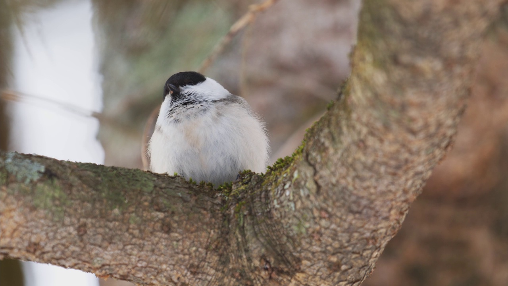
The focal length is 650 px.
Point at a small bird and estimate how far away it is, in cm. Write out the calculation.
Position in the image: (206, 132)
Edge pixels: (160, 108), (266, 164)
Apparent size = sqrt((266 - 160)^2 + (164 - 108)^2) = 120 px
True size ≈ 6.3 cm
Distance = focal length * true size / apparent size = 650 * 6.3 / 120 = 34.1 cm
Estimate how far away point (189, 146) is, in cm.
33.6
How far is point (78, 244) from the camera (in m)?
0.245
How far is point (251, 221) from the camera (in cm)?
26.1
